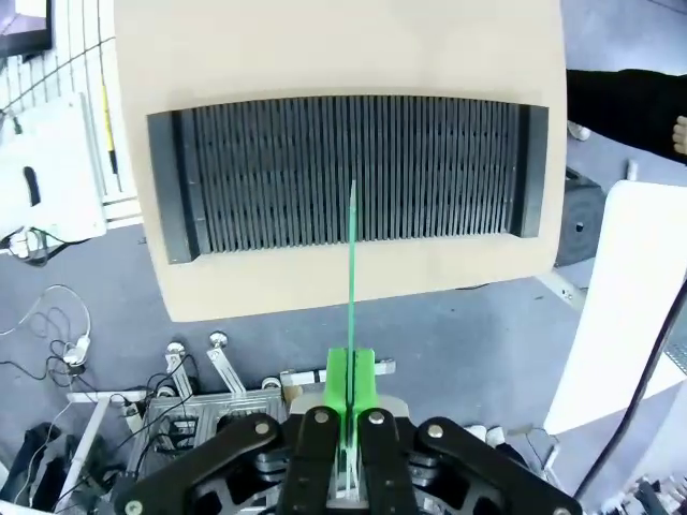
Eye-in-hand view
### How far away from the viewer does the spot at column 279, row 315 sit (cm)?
155.0 cm.

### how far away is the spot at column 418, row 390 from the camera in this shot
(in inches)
71.8 in.

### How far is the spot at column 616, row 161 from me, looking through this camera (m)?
1.462 m.

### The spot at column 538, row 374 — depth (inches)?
75.6 in.

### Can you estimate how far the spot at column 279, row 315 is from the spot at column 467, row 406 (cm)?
116.1 cm.

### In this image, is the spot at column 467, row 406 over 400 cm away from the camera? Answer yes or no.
No.

